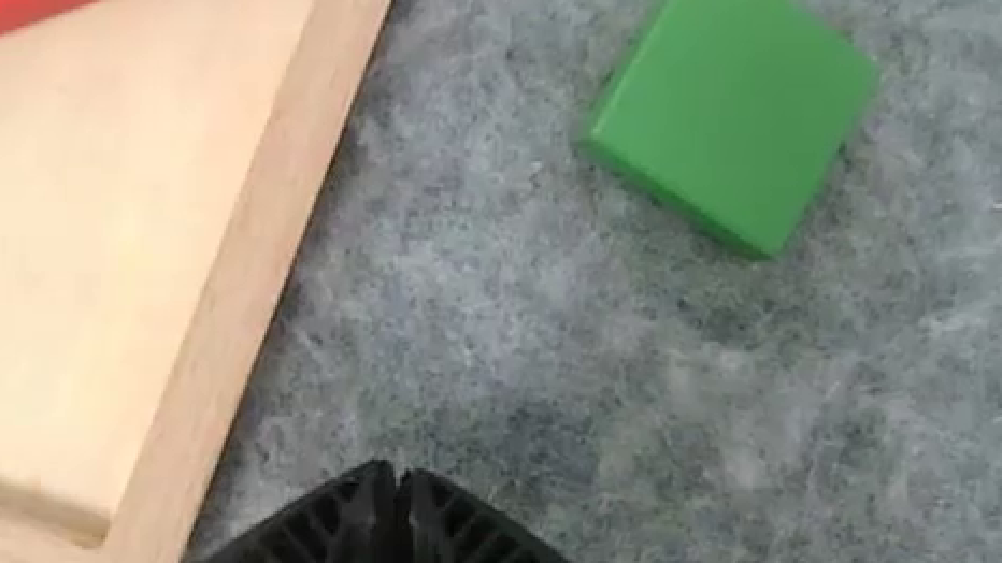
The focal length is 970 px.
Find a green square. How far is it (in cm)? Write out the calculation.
Position in the image: (736, 99)
Opposite edges: (669, 205), (797, 4)
Size in pixels = sqrt((797 - 669)^2 + (205 - 4)^2) = 238 px
True size ≈ 3.8 cm
Depth = focal length * true size / size in pixels = 970 * 3.8 / 238 = 15.5 cm
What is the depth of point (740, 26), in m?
0.150
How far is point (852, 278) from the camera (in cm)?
16.2
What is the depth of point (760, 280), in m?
0.158
